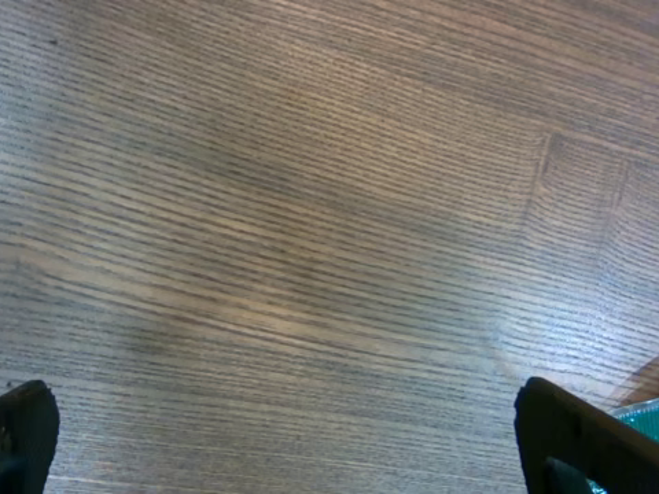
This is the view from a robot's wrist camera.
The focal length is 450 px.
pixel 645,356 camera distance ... 0.190 m
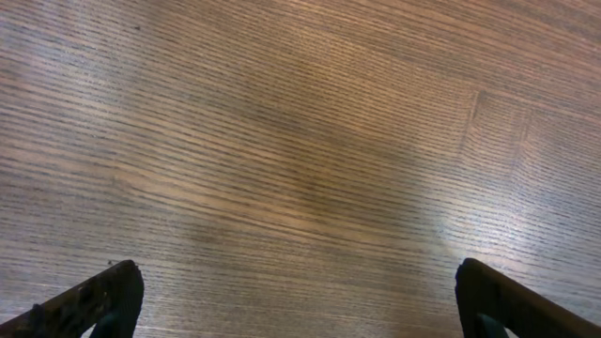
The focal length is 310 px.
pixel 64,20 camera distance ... 0.127 m
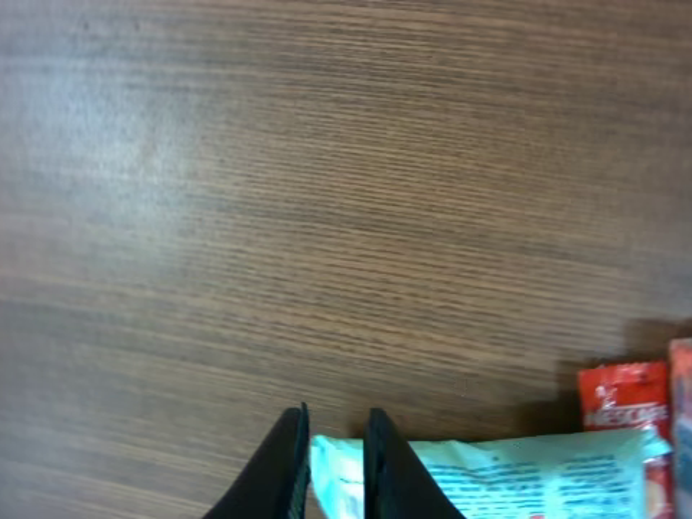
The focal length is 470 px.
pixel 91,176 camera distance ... 0.203 m
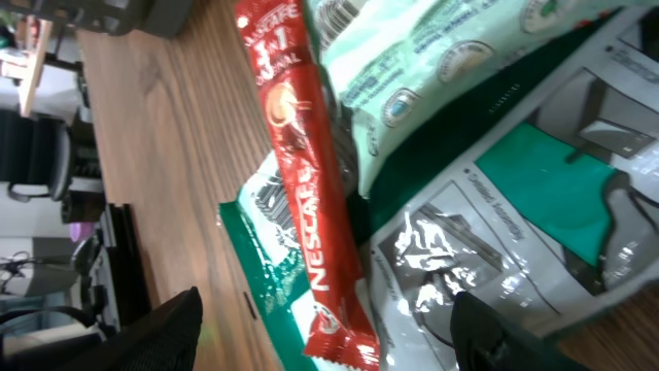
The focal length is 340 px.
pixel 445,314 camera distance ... 0.105 m
